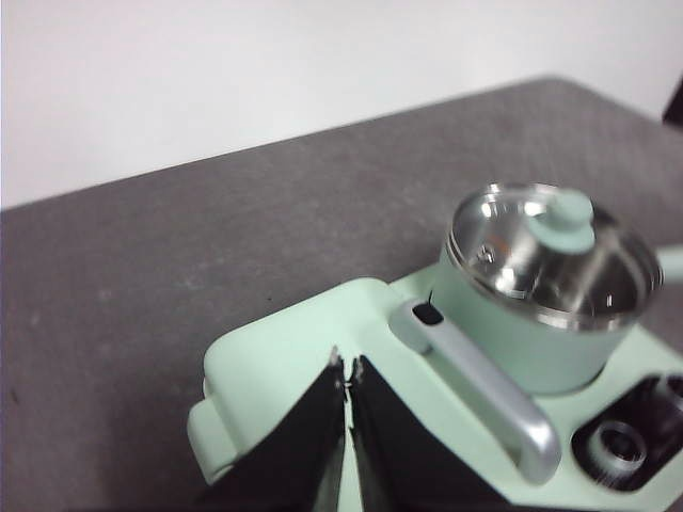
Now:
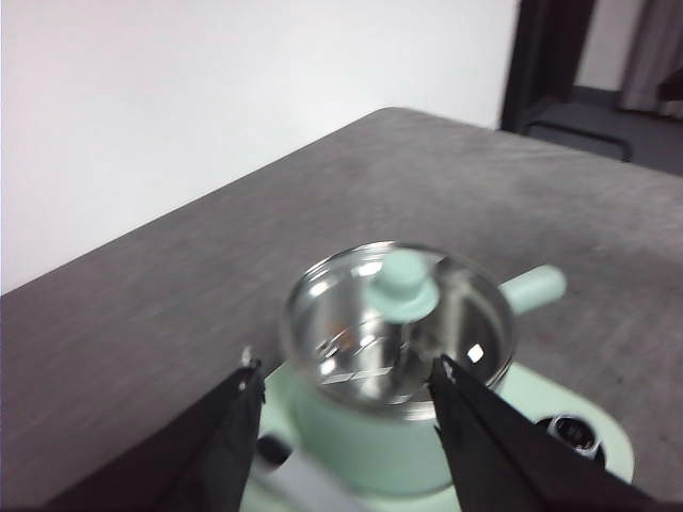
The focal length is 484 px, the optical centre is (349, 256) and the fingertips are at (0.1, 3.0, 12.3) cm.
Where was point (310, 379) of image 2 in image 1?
[468, 271]
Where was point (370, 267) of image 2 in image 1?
[531, 205]
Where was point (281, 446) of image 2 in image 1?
[436, 311]
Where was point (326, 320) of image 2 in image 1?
[481, 236]
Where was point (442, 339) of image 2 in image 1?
[575, 284]
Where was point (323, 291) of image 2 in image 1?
[485, 212]
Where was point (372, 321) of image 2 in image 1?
[523, 248]
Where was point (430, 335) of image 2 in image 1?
[566, 278]
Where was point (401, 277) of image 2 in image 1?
[569, 212]
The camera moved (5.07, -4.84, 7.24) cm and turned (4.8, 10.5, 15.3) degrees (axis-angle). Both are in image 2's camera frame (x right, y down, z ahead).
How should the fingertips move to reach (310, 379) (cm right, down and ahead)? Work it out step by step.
Same point in image 1: (468, 271)
Lens distortion: small
Corrected for the turn = (468, 271) rotated by (-4.8, -10.5, -15.3) degrees = (383, 291)
Parallax in y = 291 − 379 = -88 px
Pixels from centre = 291 − 256 = 35 px
Depth = (focal length × move down − pixels from centre × move ahead) / parallax = (484 × (-4.84) − 35 × 7.24) / (-88) = (-2342.56 − 253.4) / (-88) = -2595.96 / (-88) = 29.5 cm
Right of the camera = (x − centre x) × depth / focal length = (310 − 349) × 29.5 / 484 = -2.4 cm
Down from the camera = (y − centre y) × depth / focal length = (379 − 256) × 29.5 / 484 = 7.5 cm
Offset = (right, down, depth) − fingertips = (-2.4, 7.5, 29.5) − (0.1, 3.0, 12.3) = (-2.5, 4.5, 17.2) cm
If I closed now, would that point be between the fingertips? no
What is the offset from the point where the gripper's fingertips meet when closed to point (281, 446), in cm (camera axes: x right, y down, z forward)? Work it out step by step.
Same point in image 1: (436, 311)
Lens distortion: small
Corrected for the turn = (436, 311) rotated by (-4.8, -10.5, -15.3) degrees = (365, 338)
Parallax in y = 338 − 446 = -108 px
Pixels from centre = 338 − 256 = 82 px
Depth = (focal length × move down − pixels from centre × move ahead) / parallax = (484 × (-4.84) − 82 × 7.24) / (-108) = (-2342.56 − 593.68) / (-108) = -2936.24 / (-108) = 27.2 cm
Right of the camera = (x − centre x) × depth / focal length = (281 − 349) × 27.2 / 484 = -3.8 cm
Down from the camera = (y − centre y) × depth / focal length = (446 − 256) × 27.2 / 484 = 10.7 cm
Offset = (right, down, depth) − fingertips = (-3.8, 10.7, 27.2) − (0.1, 3.0, 12.3) = (-3.9, 7.7, 14.9) cm
If I closed now, would that point be between the fingertips? no
